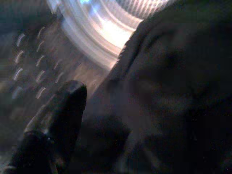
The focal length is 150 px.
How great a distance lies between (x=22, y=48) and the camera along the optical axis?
326mm

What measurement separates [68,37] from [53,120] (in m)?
0.419

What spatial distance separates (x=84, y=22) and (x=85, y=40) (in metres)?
0.054

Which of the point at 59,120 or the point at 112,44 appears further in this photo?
the point at 112,44

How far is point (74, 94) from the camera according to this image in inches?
2.96

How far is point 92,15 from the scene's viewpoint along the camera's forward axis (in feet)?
1.494

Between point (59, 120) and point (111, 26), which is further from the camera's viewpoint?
point (111, 26)

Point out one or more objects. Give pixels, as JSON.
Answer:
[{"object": "dark garment", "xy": [174, 83]}]

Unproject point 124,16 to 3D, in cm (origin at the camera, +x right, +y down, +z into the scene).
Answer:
(2.7, -21.8, 46.2)

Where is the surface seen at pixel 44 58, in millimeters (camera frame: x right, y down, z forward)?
(-177, -67, 367)

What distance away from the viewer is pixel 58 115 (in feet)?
0.209

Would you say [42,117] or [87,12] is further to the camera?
[87,12]

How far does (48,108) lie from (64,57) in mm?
375

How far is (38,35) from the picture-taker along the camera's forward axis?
363 millimetres

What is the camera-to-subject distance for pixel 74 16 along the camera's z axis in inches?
17.08

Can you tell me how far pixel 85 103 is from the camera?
8.6cm

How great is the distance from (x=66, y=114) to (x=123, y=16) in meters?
0.460

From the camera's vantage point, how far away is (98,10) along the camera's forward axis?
17.93 inches
